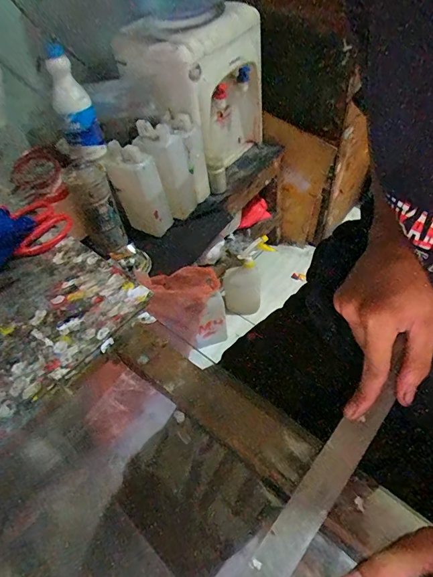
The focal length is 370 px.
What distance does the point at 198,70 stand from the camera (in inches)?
29.48

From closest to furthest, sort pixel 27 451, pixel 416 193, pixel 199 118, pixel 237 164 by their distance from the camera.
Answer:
pixel 27 451 → pixel 416 193 → pixel 199 118 → pixel 237 164

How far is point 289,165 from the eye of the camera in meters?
1.04

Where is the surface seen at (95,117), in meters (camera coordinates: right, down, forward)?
(-0.247, -0.349, 0.759)

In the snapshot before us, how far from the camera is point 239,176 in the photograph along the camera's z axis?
0.98 m

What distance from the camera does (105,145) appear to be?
79.0 cm

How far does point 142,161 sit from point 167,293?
0.27m

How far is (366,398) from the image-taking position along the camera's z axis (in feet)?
0.98

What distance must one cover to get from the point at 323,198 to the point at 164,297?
24.41 inches

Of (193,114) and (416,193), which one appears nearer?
(416,193)

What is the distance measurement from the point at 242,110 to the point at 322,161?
0.25m

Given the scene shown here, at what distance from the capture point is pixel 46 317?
1.341 ft

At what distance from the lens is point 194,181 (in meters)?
0.86

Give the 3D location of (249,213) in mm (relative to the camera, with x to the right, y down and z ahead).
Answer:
(101, -228, 1136)

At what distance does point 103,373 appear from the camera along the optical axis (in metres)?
0.36

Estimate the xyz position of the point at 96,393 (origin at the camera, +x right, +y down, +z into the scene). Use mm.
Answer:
(-112, 98, 347)

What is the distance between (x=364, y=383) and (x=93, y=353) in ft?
0.84

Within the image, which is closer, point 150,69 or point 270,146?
point 150,69

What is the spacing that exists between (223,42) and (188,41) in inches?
3.63

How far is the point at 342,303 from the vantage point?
30.1 cm

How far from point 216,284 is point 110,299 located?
1.534 feet

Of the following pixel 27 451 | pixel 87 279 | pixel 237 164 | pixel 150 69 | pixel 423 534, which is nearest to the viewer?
pixel 423 534

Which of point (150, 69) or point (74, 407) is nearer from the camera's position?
point (74, 407)
